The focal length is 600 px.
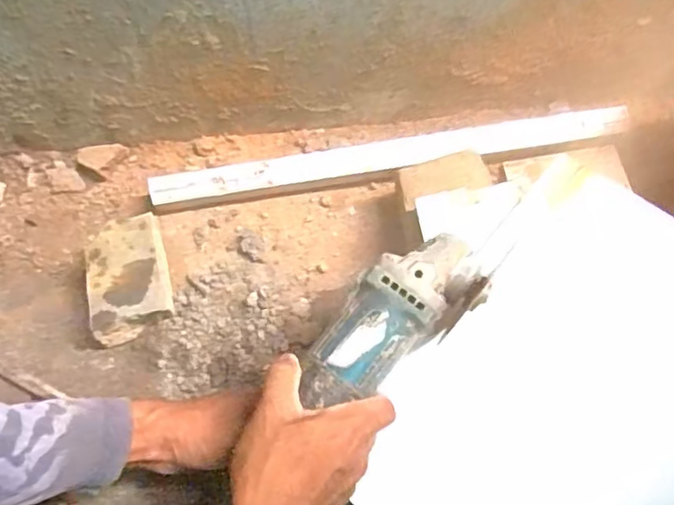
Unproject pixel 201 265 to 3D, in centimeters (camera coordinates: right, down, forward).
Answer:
(-14.5, 1.4, 64.2)

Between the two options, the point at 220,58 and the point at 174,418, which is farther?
the point at 220,58

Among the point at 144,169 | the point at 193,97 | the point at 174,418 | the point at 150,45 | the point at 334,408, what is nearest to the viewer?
the point at 334,408

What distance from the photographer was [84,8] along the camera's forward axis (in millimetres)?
517

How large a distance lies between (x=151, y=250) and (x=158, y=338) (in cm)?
9.0

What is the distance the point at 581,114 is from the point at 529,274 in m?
0.258

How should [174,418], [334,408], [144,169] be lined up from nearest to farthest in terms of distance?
1. [334,408]
2. [174,418]
3. [144,169]

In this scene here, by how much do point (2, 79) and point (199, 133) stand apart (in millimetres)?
202

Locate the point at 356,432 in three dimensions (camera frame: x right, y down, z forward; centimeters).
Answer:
(1.3, 12.1, 40.2)

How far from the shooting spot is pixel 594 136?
68.1 centimetres

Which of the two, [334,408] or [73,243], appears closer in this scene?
[334,408]

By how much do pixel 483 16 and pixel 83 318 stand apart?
1.630 ft

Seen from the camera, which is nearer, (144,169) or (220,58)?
(220,58)

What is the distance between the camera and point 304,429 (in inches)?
15.59

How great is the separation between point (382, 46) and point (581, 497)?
0.441 metres

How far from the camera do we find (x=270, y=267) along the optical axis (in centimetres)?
64.4

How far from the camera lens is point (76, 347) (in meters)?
0.592

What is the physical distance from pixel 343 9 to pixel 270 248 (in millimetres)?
253

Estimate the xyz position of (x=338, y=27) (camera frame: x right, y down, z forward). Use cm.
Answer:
(0.1, -21.2, 56.5)

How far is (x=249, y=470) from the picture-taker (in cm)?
37.5

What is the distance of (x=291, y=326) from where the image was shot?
1.992 ft

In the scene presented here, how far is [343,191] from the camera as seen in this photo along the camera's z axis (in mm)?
687

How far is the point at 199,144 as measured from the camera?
706 millimetres
